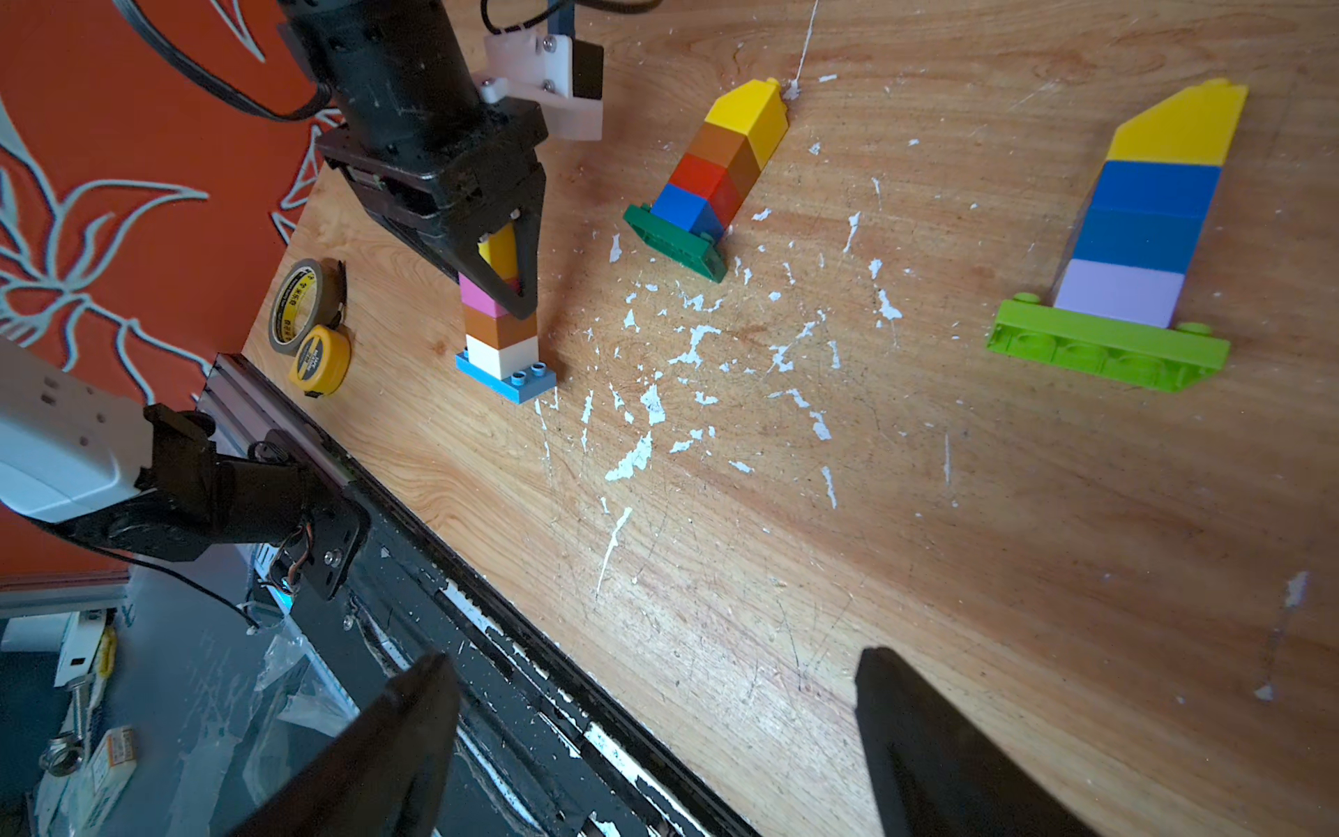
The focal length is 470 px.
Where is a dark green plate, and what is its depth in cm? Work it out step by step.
Pixel: (674, 243)
Opposite edges: (625, 213), (726, 268)
Size in pixels = sqrt((726 - 625)**2 + (268 - 213)**2) = 115 px
Actual size ~ 6.9 cm
Depth = focal length * actual size / size in pixels = 470 * 6.9 / 115 = 28.2 cm
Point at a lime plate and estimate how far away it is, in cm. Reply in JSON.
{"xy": [1109, 347], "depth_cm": 17.6}
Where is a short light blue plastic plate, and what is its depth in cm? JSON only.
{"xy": [518, 382], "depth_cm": 30.5}
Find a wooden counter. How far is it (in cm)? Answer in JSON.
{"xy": [724, 579], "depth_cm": 24.4}
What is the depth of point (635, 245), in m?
0.318
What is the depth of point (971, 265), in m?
0.222
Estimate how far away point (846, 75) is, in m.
0.272
